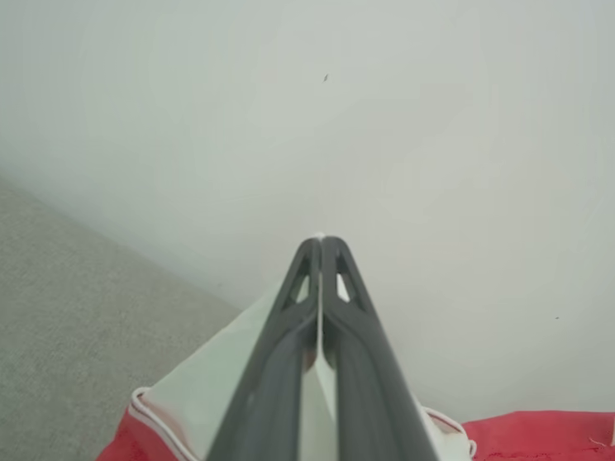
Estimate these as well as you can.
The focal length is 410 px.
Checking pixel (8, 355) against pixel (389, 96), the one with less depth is pixel (8, 355).
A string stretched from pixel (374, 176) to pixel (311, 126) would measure 0.111 meters.
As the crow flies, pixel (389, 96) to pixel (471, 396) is 0.574 meters.
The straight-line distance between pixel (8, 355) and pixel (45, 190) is 0.318 meters.
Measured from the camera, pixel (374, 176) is 0.554 meters away.
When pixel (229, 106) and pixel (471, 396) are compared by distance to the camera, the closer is pixel (229, 106).
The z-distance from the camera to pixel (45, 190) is 0.500 meters.
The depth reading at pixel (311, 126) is 0.517 meters.
